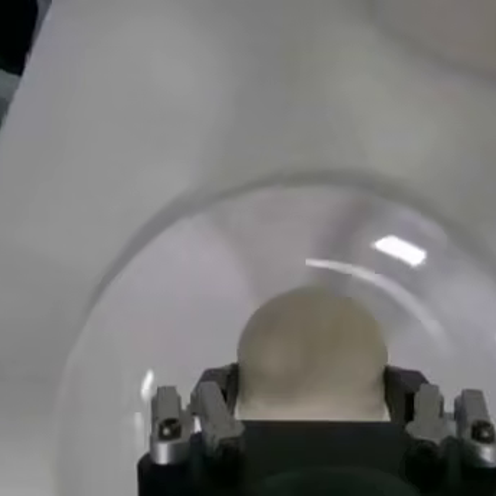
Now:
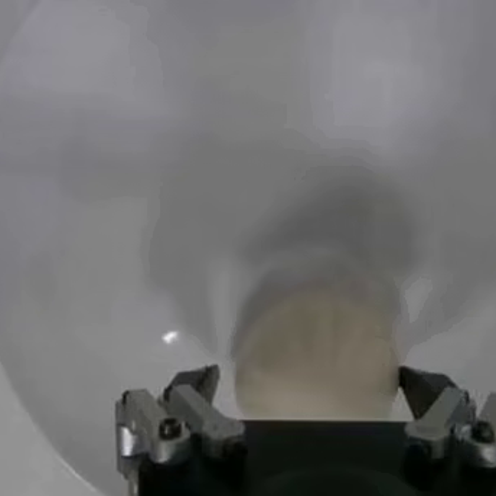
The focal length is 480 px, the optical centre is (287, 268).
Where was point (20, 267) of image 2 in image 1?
[86, 437]
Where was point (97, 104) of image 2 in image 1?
[162, 319]
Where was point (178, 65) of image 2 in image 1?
[225, 296]
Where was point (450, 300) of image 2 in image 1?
hidden
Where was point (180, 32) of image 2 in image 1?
[231, 273]
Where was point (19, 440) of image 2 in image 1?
out of view
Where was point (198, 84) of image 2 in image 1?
[238, 310]
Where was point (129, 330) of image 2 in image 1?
hidden
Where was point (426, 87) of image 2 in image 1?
[405, 331]
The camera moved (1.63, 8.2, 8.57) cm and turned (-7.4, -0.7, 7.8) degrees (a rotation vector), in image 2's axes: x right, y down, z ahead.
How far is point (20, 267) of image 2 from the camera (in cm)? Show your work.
Match in image 1: (86, 437)
Lens distortion: small
With the camera's turn undone = (86, 437) rotated by (7.4, 0.7, -7.8) degrees = (120, 393)
Shift in y = 393 - 267 = 126 px
Pixels from centre = 393 - 268 = 125 px
Depth = (focal length · move down - pixels from centre · move ahead) / shift = (480 · 8.2 - 125 · 8.57) / 126 = (3936 - 1071.25) / 126 = 2864.75 / 126 = 22.7 cm
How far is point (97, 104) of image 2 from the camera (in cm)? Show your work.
Match in image 1: (162, 319)
Lens distortion: small
With the camera's turn undone = (162, 319) rotated by (7.4, 0.7, -7.8) degrees = (173, 273)
Shift in y = 273 - 104 = 169 px
Pixels from centre = 273 - 268 = 5 px
Depth = (focal length · move down - pixels from centre · move ahead) / shift = (480 · 8.2 - 5 · 8.57) / 169 = (3936 - 42.85) / 169 = 3893.15 / 169 = 23.0 cm
